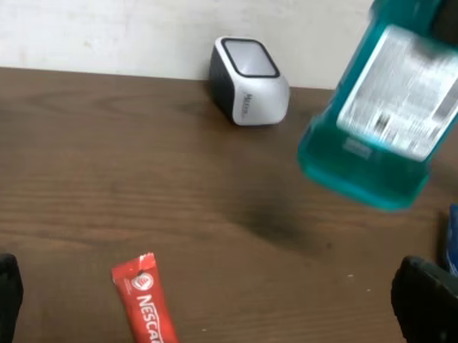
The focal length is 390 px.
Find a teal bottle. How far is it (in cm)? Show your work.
Pixel: (413, 77)
Endpoints: (355, 54), (457, 118)
Span in the image = sqrt((457 - 355)^2 + (118 - 54)^2) = 120 px
Actual span ≈ 6.5 cm
Distance = focal length * actual span / span in the image = 390 * 6.5 / 120 = 21.1 cm
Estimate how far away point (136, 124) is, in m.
0.491
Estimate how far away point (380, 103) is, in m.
0.207
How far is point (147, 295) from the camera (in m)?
0.272
